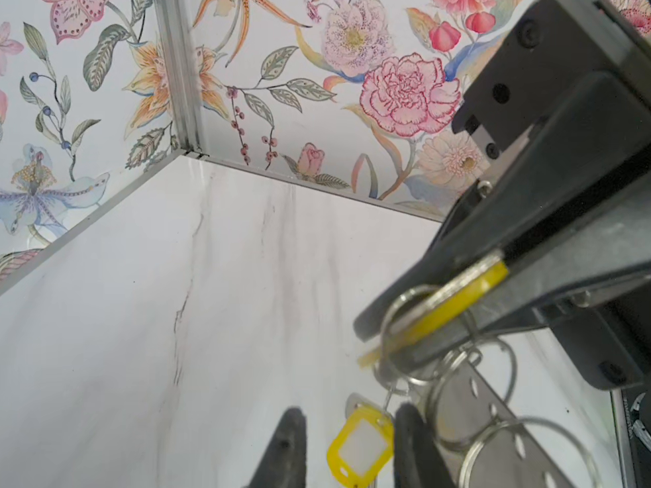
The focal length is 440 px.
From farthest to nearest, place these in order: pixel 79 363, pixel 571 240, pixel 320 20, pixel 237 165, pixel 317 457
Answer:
pixel 237 165
pixel 320 20
pixel 79 363
pixel 317 457
pixel 571 240

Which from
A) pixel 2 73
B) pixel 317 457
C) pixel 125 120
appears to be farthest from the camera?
pixel 125 120

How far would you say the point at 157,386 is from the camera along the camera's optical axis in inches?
19.69

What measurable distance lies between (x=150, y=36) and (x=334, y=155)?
368mm

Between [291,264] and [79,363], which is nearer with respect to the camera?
[79,363]

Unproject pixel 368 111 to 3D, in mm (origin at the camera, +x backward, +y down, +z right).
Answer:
(-719, -209, 73)

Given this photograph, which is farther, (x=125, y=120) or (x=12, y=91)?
(x=125, y=120)

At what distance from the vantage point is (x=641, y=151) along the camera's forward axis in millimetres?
98

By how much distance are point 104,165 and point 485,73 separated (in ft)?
2.453

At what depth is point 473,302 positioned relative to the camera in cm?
8.2

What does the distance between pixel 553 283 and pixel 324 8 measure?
661 millimetres

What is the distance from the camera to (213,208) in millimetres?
715

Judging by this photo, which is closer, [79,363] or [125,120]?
[79,363]

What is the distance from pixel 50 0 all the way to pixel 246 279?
431mm

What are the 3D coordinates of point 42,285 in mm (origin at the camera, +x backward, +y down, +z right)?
(-599, 44, -355)

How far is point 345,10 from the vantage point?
0.638m

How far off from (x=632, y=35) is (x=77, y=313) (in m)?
0.605

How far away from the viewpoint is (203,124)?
2.878 ft

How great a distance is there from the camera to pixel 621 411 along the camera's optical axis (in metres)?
0.471

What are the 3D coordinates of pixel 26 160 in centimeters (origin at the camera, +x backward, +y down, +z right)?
(-62.9, -11.2, -40.9)

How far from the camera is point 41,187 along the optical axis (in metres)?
0.663

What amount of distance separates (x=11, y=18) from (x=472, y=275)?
2.223 ft

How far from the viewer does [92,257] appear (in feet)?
2.085
